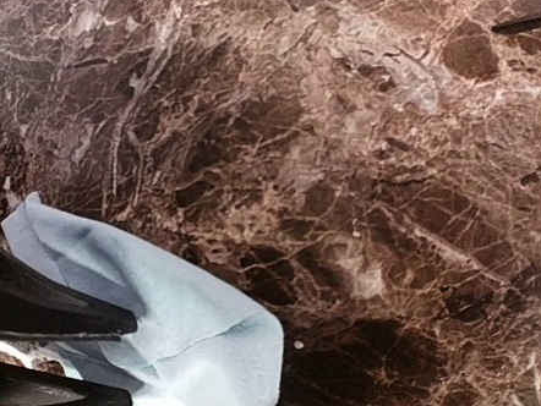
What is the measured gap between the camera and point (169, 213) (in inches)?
5.11

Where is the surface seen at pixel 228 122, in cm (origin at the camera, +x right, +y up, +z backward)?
(-1.2, 2.4, -12.3)

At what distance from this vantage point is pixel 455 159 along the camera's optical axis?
4.05 inches

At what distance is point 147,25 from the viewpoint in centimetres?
13.2

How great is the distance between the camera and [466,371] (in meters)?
0.10

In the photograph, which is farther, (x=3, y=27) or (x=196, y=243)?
(x=3, y=27)

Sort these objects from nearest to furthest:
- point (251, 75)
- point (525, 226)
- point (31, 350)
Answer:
point (525, 226)
point (251, 75)
point (31, 350)

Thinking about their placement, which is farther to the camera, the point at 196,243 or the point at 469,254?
the point at 196,243

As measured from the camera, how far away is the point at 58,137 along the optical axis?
5.74 inches

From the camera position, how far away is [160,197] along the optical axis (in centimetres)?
13.1

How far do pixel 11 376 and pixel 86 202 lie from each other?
7.1 cm

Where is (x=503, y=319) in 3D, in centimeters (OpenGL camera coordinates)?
(6.3, -3.0, -9.8)

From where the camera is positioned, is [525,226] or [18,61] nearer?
[525,226]

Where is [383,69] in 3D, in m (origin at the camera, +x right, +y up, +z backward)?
(0.031, 0.037, -0.108)

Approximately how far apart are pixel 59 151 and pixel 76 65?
1.33 inches

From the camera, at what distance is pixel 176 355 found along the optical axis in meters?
0.12

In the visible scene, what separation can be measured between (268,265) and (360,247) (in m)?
0.03

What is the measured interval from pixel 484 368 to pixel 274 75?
102 millimetres

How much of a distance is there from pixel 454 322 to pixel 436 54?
7.2cm

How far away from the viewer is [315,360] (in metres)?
0.12

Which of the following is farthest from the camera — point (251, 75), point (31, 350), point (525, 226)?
point (31, 350)

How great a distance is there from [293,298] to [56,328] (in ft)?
0.22

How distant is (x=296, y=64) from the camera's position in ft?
0.38
